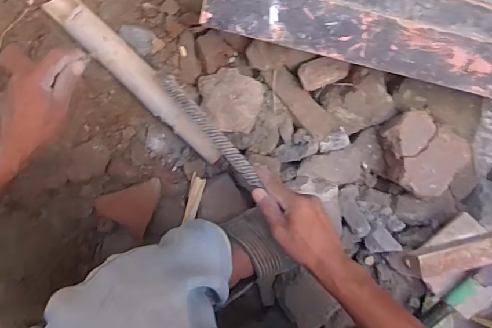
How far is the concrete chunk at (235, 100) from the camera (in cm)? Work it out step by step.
Endpoints: (198, 89), (264, 89)
True span ≈ 10.2 cm
Span in the image = 264 − 198 = 66 px
Focal length ≈ 410 px
Depth = focal length × true span / span in the image = 410 × 10.2 / 66 = 63.4 cm
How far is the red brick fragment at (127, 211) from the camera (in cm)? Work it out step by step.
Endpoints: (156, 178), (129, 231)
True span ≈ 9.1 cm
Span in the image = √((156 − 129)² + (231 − 178)²) = 59 px
Depth = focal length × true span / span in the image = 410 × 9.1 / 59 = 63.2 cm
